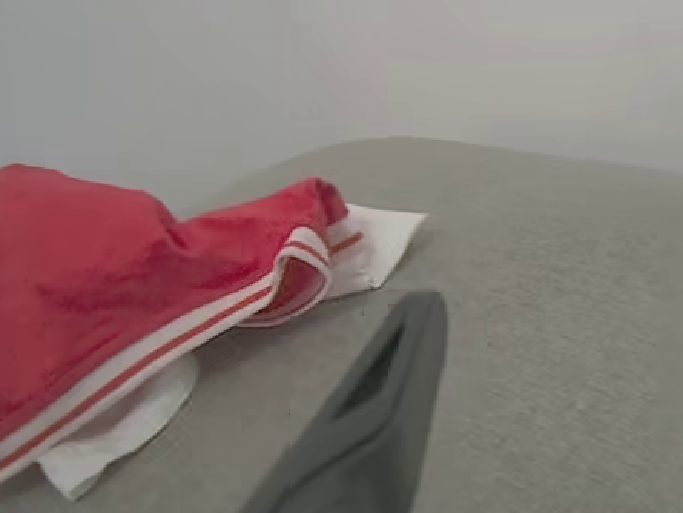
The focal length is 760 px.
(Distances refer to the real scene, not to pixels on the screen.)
From the point at 51,327 to the point at 467,400 it is 16.2 centimetres.
The camera sees the point at 467,400 at a depth of 29.2 centimetres.
Of the point at 321,229 and the point at 416,165, the camera is farther from the point at 416,165.
Checking the point at 448,499 against the point at 215,393, the farther from the camera turns out to be the point at 215,393.
The z-distance from the camera to the point at 51,327 is 33.8 centimetres.
